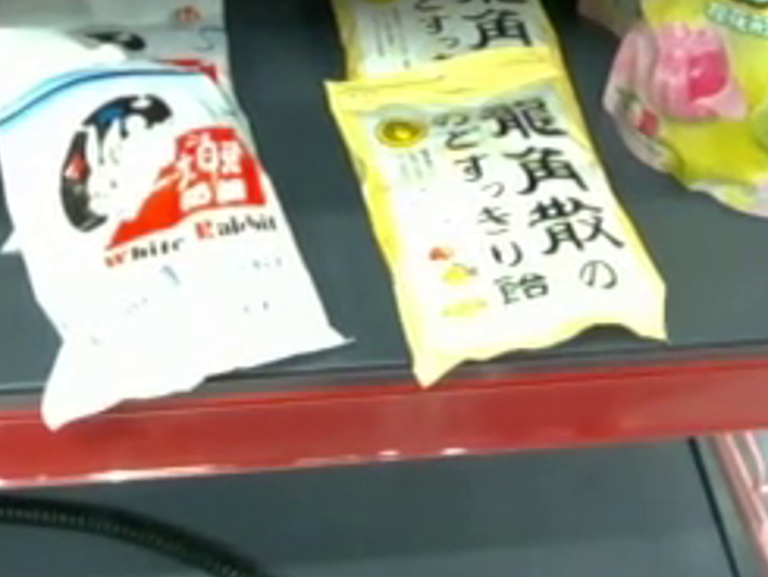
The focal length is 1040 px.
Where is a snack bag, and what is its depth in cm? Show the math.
Pixel: (499, 224)
Edges: (382, 246), (603, 176)
Size in pixels = sqrt((603 - 382)^2 + (246 - 176)^2) = 232 px
Actual size ≈ 11.9 cm
Depth = focal length * actual size / size in pixels = 1040 * 11.9 / 232 = 53.3 cm
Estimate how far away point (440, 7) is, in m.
0.607
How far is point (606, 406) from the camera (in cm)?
47.3
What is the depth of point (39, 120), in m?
0.485
